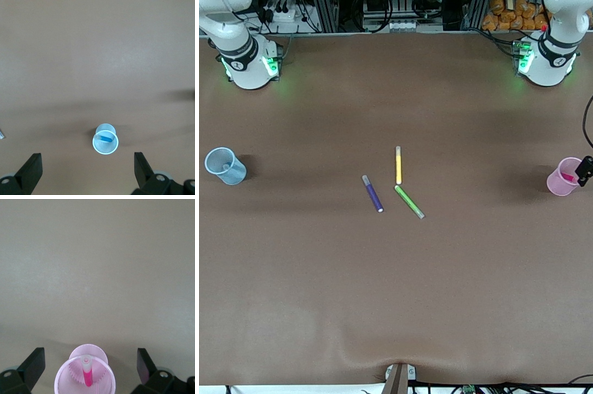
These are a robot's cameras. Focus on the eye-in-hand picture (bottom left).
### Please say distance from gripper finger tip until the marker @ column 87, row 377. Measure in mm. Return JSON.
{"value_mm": 116}

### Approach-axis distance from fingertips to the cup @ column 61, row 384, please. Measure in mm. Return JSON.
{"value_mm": 80}

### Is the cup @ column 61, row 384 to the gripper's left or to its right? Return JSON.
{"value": "left"}

